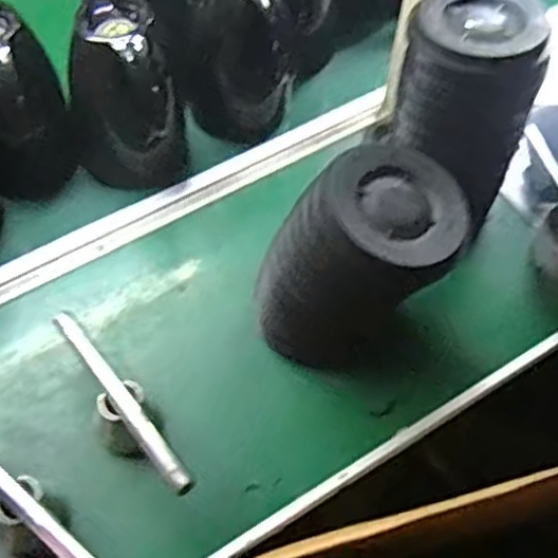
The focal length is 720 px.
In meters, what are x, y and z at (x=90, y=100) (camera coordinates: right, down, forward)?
(-0.211, -0.199, 0.774)

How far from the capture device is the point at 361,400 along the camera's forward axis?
2.293ft

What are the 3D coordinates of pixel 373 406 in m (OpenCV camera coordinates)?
(0.086, 0.118, 0.693)

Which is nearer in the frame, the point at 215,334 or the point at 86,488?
the point at 86,488

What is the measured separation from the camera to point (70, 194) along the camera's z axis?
832mm

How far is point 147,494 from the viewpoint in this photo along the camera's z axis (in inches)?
25.32

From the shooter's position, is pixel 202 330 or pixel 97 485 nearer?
pixel 97 485

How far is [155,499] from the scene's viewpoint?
641mm

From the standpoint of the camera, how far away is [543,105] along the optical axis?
87.9 centimetres

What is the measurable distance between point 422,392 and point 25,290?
0.42 m

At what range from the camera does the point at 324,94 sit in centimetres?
93.9

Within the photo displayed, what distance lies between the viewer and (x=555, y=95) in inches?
35.17

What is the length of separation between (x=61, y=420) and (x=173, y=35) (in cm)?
47.6

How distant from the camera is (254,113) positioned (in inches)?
32.13

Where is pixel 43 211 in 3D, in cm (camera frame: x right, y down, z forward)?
(-27.9, -8.0, 82.5)

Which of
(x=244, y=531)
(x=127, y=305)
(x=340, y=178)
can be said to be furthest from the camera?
(x=127, y=305)

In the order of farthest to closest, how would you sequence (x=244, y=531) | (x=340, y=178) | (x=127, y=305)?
1. (x=127, y=305)
2. (x=244, y=531)
3. (x=340, y=178)

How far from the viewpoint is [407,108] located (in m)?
0.70

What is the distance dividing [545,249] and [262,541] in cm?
41.4

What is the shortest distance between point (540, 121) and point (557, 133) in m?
0.02

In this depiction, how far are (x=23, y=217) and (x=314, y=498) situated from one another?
1.475 ft

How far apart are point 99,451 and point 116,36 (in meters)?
0.40
